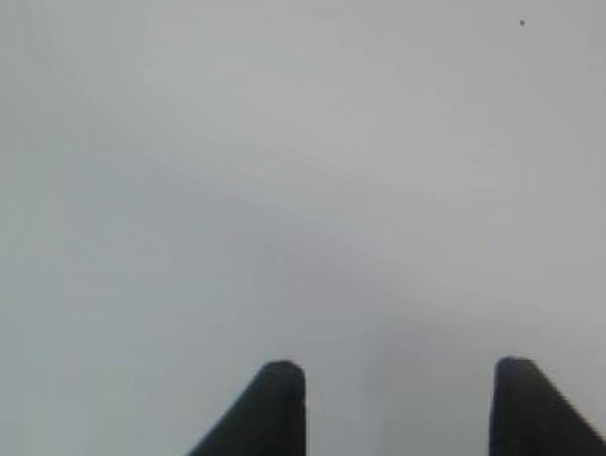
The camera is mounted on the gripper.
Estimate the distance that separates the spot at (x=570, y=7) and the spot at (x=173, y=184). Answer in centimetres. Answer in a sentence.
A straight line from the spot at (x=570, y=7) to the spot at (x=173, y=184) would be 15.2 cm long.

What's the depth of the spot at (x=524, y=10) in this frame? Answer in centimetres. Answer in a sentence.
The spot at (x=524, y=10) appears at a camera distance of 27.9 cm.

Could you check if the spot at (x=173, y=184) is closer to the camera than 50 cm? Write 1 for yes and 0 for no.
1

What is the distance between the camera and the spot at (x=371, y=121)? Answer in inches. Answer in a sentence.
Measured from the camera, the spot at (x=371, y=121) is 11.1 in away.

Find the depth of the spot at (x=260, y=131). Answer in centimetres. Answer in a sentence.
The camera sees the spot at (x=260, y=131) at a depth of 28.5 cm.

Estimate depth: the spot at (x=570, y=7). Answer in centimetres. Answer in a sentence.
Relative to the camera, the spot at (x=570, y=7) sits at a depth of 27.9 cm.

